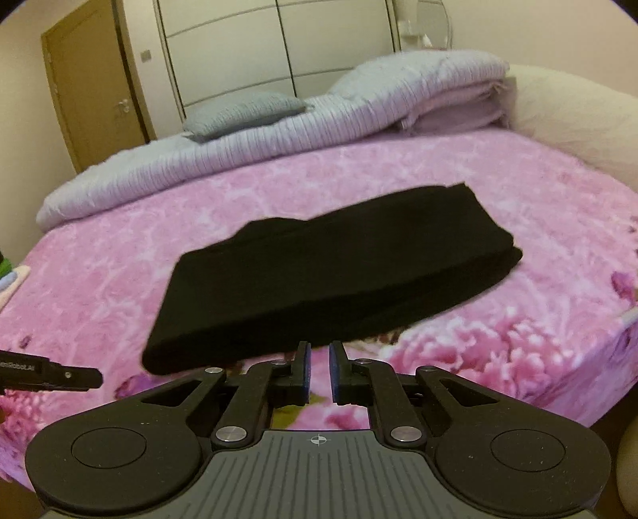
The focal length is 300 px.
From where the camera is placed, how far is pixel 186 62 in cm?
156.4

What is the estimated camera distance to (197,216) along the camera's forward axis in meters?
0.591

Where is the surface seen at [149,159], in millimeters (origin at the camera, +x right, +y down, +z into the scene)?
(-564, -378, 797)

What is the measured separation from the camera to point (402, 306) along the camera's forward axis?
0.947 feet

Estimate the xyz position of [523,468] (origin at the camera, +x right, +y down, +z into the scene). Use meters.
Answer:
(0.040, 0.038, 0.038)

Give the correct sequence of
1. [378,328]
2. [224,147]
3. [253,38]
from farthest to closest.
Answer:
[253,38]
[224,147]
[378,328]

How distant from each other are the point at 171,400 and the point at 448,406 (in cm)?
7.4

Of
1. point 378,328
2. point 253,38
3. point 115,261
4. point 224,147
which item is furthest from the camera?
point 253,38

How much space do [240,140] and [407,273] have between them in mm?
725

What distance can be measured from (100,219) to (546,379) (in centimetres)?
110.9

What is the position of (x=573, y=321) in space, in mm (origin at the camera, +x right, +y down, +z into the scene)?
(272, 50, 231)

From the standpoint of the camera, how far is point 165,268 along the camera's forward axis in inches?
17.43

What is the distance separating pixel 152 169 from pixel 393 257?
82.4 centimetres

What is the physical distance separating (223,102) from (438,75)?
0.760m

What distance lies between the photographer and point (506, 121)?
83.4cm

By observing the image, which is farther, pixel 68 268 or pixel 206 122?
pixel 206 122

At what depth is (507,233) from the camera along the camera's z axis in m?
0.324

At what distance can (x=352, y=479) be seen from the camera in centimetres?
4.4

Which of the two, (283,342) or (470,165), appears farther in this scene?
(470,165)

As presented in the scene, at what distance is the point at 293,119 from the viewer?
31.90 inches

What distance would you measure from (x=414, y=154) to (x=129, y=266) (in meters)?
0.707

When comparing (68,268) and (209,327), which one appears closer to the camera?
(209,327)

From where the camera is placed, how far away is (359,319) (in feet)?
0.939
